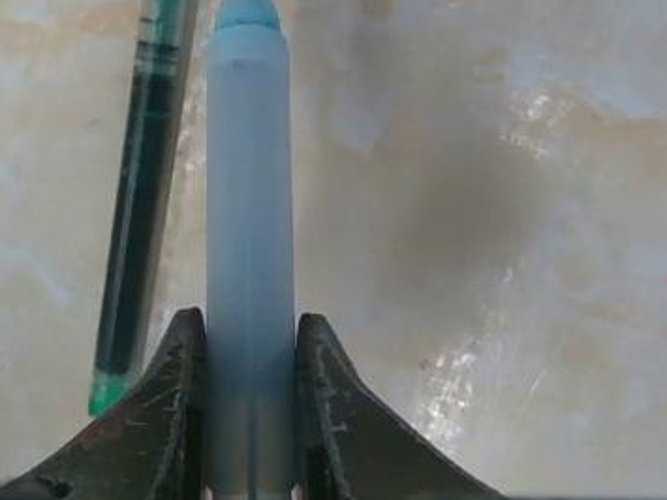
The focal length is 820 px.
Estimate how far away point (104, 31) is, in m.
0.189
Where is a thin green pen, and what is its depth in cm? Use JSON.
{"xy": [158, 49], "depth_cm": 18.1}
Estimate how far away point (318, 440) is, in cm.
8.7
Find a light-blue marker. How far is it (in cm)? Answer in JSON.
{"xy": [247, 188], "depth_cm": 12.8}
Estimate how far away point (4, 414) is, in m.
0.214
